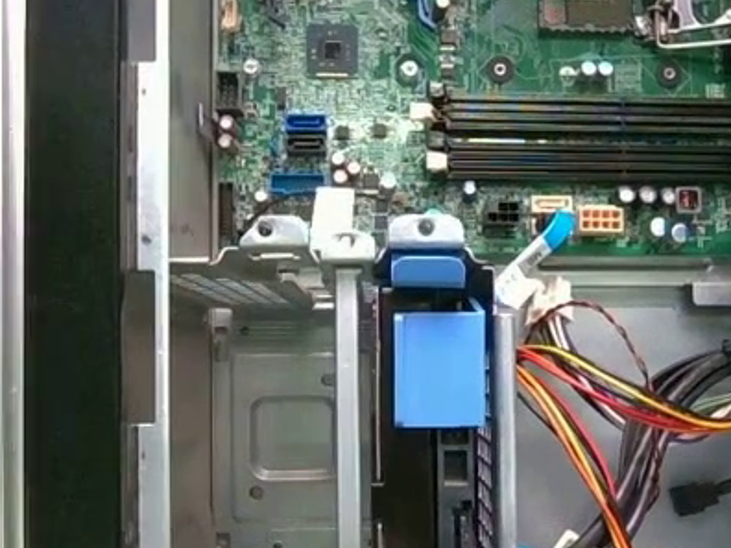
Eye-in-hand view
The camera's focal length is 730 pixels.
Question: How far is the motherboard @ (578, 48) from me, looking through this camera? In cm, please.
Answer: 32 cm.

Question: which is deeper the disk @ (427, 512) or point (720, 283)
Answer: Point (720, 283).

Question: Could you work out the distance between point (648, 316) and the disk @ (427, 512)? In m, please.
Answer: 0.19 m.

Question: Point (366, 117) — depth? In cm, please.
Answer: 32 cm.

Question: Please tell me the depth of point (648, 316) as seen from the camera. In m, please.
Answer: 0.32 m.

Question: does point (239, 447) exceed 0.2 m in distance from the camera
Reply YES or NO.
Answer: YES.

